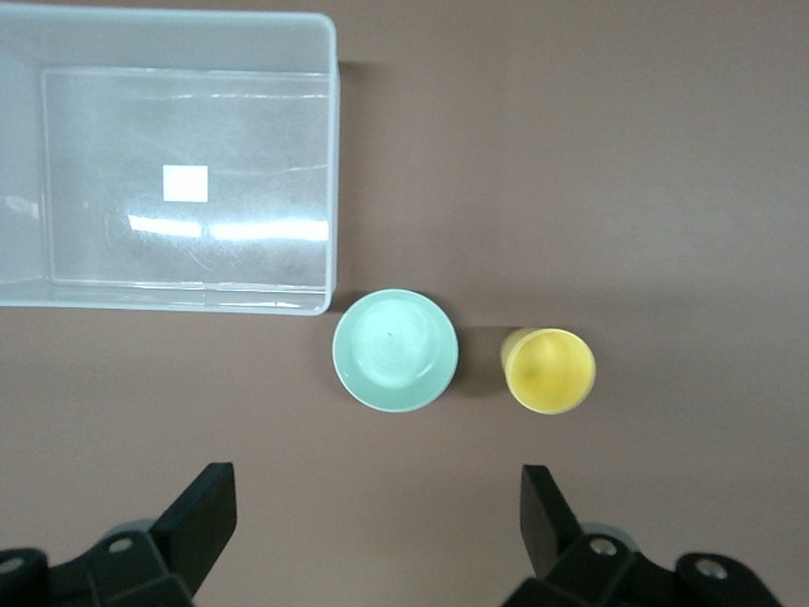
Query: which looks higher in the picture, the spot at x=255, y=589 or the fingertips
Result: The fingertips.
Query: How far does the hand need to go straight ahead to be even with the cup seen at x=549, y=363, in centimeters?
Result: About 33.1 centimeters.
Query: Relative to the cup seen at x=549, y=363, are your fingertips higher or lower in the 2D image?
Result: Lower.
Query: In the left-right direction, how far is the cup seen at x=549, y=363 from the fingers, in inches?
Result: Right: 6.0 inches.
